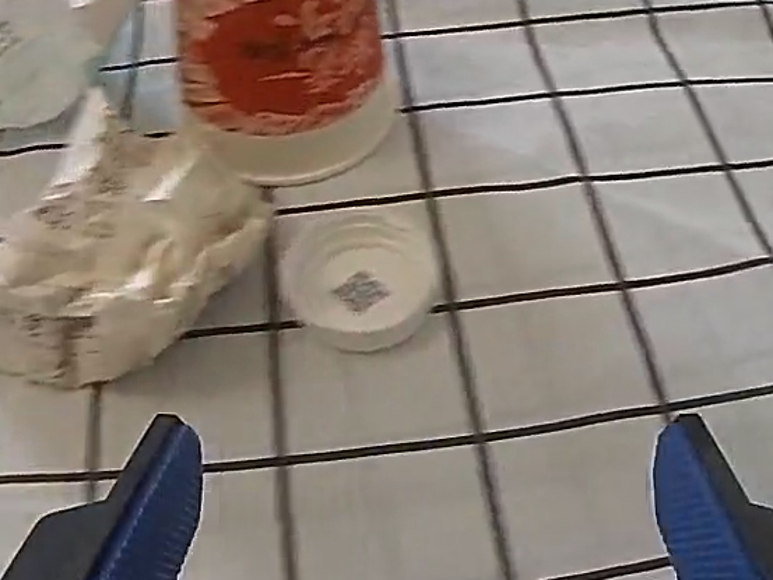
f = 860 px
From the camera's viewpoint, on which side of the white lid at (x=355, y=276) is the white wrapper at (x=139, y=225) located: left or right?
Left

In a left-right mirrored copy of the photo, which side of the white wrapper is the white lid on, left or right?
Left

